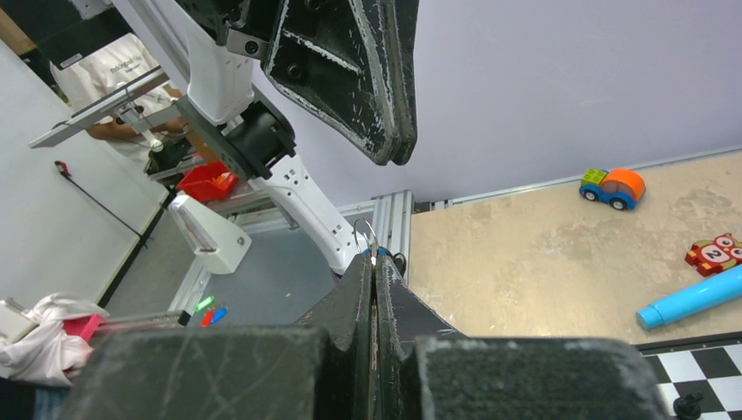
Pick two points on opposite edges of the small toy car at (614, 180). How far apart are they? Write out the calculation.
Actual size ≈ 6.0 cm
Edge pixels: (607, 202), (618, 169)
Size in pixels = √((618 − 607)² + (202 − 169)²) = 35 px
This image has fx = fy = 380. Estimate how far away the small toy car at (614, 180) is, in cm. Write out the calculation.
Depth = focal length × actual size / size in pixels = 380 × 6.0 / 35 = 65.1 cm
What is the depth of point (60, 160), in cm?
233.5
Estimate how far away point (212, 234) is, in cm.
85.4
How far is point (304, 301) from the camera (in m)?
0.760
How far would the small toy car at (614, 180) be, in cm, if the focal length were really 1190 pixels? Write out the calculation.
Depth = focal length × actual size / size in pixels = 1190 × 6.0 / 35 = 204.0 cm
